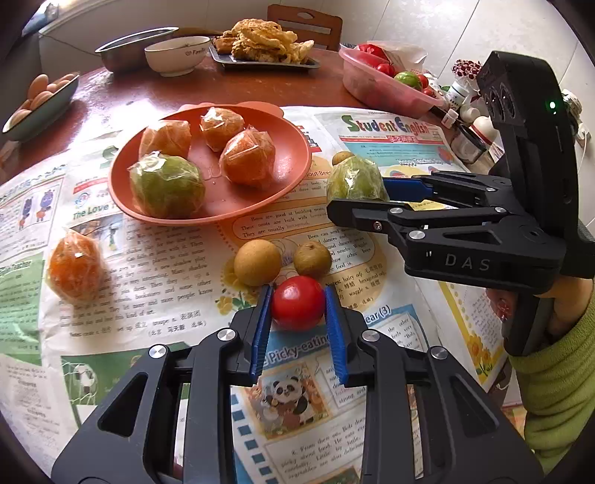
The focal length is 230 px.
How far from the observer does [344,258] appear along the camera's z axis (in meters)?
0.158

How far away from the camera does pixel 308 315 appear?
0.107 metres

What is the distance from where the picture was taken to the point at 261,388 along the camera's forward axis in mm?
103

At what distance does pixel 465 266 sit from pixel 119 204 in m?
0.184

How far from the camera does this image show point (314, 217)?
0.171m

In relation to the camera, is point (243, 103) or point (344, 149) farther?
point (344, 149)

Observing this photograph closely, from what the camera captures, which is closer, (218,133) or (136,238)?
(136,238)

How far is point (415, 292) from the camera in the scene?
0.515 feet

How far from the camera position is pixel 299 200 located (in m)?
0.176

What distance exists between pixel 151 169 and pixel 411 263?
5.60 inches

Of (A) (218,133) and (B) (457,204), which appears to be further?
(A) (218,133)

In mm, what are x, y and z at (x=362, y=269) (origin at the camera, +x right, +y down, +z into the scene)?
(46, 22, 157)

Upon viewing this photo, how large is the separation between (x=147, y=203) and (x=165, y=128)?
6.1 cm

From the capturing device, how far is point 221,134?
0.162m

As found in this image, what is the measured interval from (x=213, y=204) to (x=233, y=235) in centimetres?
2.9

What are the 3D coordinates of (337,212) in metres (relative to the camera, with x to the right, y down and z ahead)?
(0.026, -0.017, 0.147)

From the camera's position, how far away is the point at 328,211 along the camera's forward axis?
0.498 ft

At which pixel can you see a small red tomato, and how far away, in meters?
(298, 302), 0.107 meters

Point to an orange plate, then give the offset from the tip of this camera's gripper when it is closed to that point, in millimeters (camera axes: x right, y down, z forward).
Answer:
[290,156], offset (-5, -102, 49)

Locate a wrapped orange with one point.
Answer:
(74, 268)
